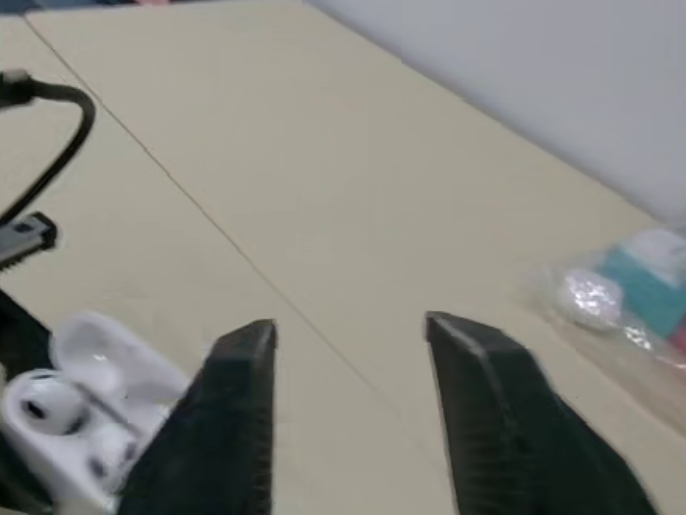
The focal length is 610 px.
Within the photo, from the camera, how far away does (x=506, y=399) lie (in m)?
0.070

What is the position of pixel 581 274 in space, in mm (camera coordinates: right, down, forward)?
(181, 13, 472)

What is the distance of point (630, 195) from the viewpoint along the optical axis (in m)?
0.629

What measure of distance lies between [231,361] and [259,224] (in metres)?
0.374

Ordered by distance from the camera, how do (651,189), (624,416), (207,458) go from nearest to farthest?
1. (207,458)
2. (624,416)
3. (651,189)

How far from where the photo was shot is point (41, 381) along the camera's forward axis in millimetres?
164

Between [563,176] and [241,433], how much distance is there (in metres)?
0.612

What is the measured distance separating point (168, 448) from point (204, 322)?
303 millimetres

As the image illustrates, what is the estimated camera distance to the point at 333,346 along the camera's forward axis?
1.213 feet

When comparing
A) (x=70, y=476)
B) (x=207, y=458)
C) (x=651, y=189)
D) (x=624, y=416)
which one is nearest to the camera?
(x=207, y=458)

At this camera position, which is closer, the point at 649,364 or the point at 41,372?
the point at 41,372

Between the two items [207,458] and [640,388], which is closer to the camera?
[207,458]

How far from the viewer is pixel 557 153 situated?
677mm

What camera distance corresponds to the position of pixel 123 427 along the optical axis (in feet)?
0.520

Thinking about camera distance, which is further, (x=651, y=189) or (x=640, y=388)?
(x=651, y=189)

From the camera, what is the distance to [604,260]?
0.489 m

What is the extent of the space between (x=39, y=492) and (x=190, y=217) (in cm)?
29.6

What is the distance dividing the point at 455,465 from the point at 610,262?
438 mm

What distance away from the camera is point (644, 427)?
37.7cm

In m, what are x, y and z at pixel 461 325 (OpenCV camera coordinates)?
(0.018, 0.010, 0.091)

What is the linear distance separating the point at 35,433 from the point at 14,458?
0.011 meters

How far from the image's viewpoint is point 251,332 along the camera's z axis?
0.089m

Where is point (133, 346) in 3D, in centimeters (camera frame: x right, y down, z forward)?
(-6.1, 2.6, 17.2)
